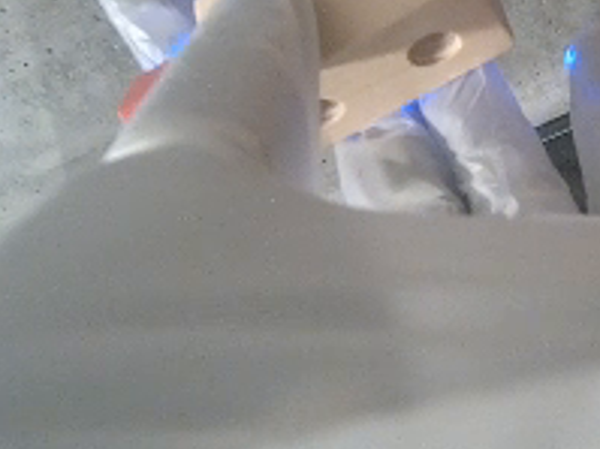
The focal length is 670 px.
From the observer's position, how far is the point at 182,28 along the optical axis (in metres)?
0.194

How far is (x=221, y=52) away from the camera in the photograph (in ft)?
0.328

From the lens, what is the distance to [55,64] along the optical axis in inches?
33.01

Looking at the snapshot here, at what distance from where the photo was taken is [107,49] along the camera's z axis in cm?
82.4

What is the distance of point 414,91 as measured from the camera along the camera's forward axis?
138 millimetres

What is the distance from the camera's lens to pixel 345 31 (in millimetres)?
129

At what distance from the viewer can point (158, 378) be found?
0.056 metres
